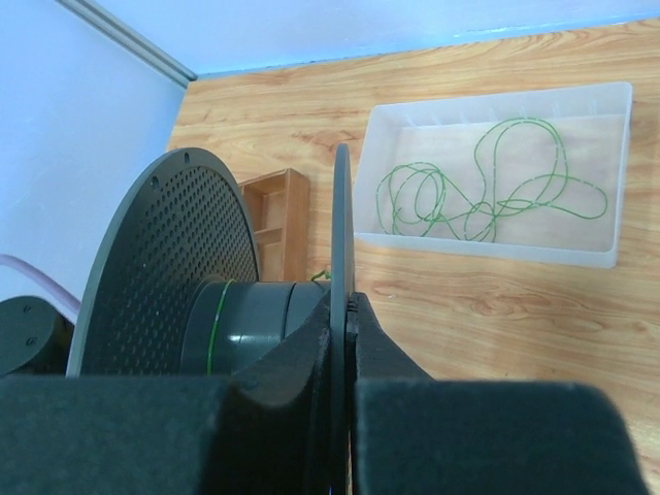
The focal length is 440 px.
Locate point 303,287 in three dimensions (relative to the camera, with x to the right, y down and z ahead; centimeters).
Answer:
(-1.0, 1.6, 18.5)

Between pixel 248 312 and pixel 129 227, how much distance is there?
0.184ft

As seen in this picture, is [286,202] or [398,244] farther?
[286,202]

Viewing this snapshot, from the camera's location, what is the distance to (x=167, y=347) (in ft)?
0.500

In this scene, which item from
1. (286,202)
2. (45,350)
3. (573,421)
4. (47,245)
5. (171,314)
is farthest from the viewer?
(47,245)

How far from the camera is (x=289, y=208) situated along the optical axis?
0.616m

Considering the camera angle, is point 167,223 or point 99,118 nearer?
point 167,223

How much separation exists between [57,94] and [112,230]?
0.826m

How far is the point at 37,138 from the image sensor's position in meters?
0.784

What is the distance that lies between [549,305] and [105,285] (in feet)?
1.388

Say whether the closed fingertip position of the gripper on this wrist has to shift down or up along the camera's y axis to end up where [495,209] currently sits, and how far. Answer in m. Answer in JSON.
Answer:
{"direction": "up", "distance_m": 0.061}

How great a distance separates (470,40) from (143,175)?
1.829ft

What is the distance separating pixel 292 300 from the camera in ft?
0.580

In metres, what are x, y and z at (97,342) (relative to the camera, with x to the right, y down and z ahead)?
(-0.059, 0.024, 0.118)

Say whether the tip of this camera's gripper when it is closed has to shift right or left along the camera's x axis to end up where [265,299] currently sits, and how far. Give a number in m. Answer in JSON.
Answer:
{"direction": "left", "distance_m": 0.031}

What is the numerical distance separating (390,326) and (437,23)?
399mm

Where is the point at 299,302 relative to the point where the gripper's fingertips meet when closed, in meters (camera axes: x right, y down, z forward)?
(-0.018, 0.003, 0.027)

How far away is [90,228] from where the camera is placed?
868 mm

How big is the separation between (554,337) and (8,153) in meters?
0.851

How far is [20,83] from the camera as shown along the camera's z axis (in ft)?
2.477

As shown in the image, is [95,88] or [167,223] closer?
[167,223]

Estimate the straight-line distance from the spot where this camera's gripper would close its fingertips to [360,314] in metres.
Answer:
0.030

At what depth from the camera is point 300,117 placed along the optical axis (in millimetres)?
721

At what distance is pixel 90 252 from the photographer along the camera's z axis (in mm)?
874

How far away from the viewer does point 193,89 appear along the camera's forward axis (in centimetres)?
92.6

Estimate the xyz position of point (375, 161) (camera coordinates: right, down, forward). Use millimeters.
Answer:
(60, -112, 573)

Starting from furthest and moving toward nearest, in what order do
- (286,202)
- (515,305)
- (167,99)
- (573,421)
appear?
(167,99)
(286,202)
(515,305)
(573,421)
